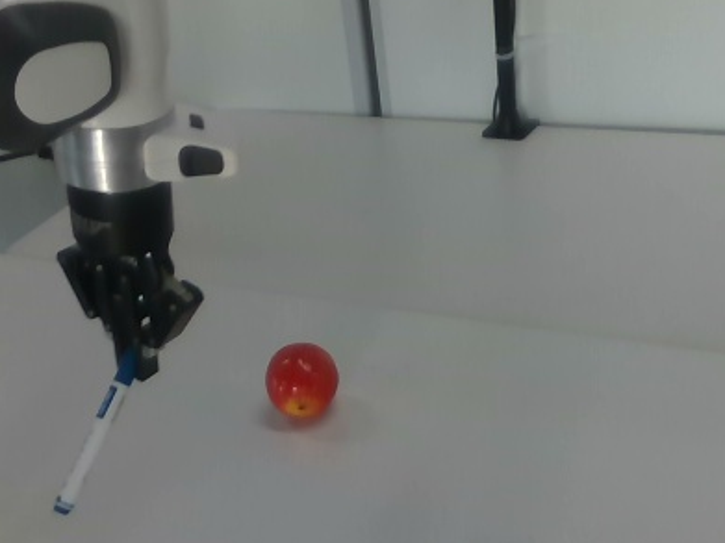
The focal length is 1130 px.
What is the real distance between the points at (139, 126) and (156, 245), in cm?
9.8
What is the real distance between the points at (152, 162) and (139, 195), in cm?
3.4
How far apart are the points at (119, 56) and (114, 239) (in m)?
0.140
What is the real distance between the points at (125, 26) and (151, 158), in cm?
9.3
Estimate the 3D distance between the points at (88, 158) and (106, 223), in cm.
5.3
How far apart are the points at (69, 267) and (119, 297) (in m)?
0.052
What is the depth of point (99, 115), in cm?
74.6
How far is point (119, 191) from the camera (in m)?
0.811
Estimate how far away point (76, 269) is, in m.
0.887
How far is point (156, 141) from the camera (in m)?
0.770
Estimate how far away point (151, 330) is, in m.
0.874
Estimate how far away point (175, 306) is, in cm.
83.2
